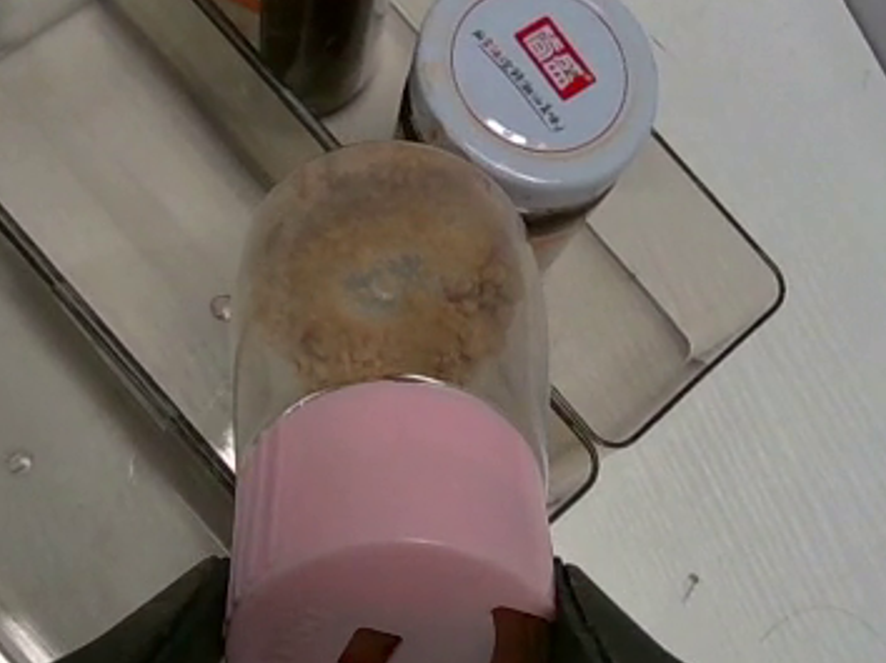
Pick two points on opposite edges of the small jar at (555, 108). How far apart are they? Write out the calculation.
Actual size ≈ 6.1 cm
Opposite edges: (437, 0), (623, 171)
Apparent size = √((623 - 437)² + (171 - 0)²) = 253 px
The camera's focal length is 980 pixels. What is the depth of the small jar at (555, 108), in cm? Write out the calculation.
Distance = focal length · actual size / apparent size = 980 · 6.1 / 253 = 23.6 cm
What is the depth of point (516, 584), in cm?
12.5
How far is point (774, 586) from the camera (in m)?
0.332
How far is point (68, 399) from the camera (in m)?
0.300
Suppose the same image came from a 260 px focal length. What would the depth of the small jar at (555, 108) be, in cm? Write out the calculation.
Distance = focal length · actual size / apparent size = 260 · 6.1 / 253 = 6.3 cm
